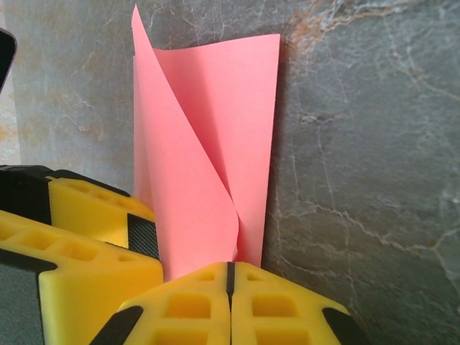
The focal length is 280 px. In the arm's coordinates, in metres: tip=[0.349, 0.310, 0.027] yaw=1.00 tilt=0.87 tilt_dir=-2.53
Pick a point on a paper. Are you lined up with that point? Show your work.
Paper: pixel (200, 166)
Spot straight below the gripper: (251, 267)
Offset right in the image ≈ -0.017 m
Offset up in the image ≈ 0.036 m
Image right, in the arm's axes = (cos(yaw), sin(yaw)) = (cos(1.00), sin(1.00)) = (0.540, 0.841)
Image up, in the arm's axes = (-sin(yaw), cos(yaw)) = (-0.841, 0.540)
Move = offset right × image right + offset up × image up = -0.017 × (0.540, 0.841) + 0.036 × (-0.841, 0.540) = (-0.039, 0.005) m
New position = tip + move = (0.349, 0.310) + (-0.039, 0.005) = (0.310, 0.315) m
Distance to move = √((-0.039)² + 0.005²) = 0.039 m
Lined up (within 0.02 m)? 0.039 ≥ 0.02, so no
